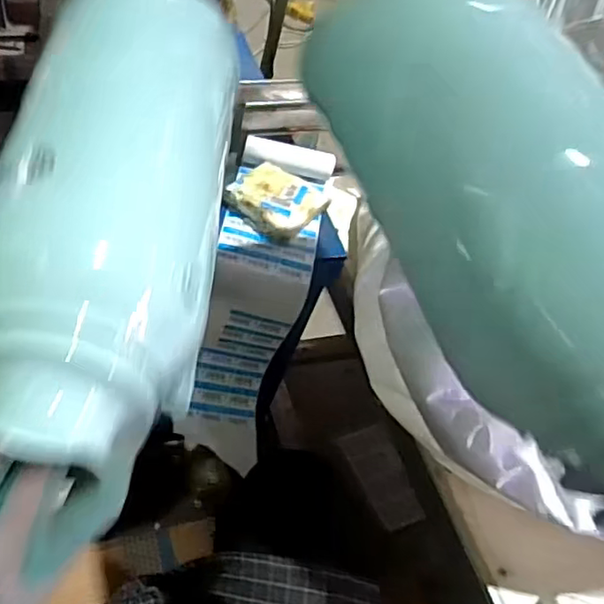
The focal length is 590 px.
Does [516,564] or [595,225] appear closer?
[595,225]

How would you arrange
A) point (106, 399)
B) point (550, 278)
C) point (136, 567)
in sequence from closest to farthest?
point (106, 399) < point (550, 278) < point (136, 567)

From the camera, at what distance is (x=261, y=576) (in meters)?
0.517

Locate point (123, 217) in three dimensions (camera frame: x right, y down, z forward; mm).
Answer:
(-102, -47, 312)

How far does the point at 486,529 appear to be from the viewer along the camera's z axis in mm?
640

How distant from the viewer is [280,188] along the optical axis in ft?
2.284

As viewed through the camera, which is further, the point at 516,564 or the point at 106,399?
the point at 516,564

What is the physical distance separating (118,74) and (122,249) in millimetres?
143

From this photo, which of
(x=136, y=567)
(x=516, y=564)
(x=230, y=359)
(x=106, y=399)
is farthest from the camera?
(x=136, y=567)

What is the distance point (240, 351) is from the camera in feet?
2.385

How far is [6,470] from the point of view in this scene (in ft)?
0.839

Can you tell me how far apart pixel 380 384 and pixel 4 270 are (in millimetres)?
387

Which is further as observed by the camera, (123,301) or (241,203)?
(241,203)

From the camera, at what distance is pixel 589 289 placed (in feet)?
1.155

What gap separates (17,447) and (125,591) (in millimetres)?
492

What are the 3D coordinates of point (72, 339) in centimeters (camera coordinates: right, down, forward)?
(-11.6, 1.9, 27.7)

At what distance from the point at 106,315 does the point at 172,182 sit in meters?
0.105

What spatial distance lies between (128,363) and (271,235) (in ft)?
1.341

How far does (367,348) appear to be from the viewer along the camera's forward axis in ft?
1.924

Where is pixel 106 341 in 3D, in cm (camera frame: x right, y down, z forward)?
(-10.1, 2.0, 28.6)

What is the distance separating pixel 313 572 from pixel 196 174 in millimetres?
340

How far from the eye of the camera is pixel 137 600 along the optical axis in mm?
657

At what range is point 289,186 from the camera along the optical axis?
701 mm
